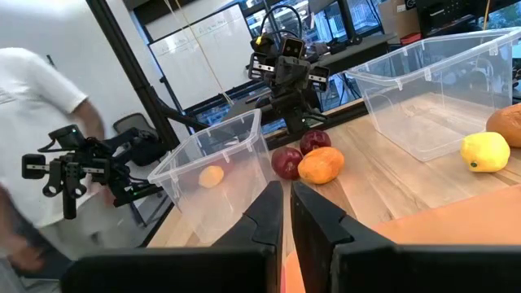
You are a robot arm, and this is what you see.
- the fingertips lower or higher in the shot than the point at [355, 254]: higher
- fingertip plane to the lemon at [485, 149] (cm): 22
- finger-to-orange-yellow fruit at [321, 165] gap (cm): 37
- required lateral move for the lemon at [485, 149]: right
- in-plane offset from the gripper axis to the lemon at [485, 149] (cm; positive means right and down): [27, 6]
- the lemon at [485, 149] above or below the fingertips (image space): above
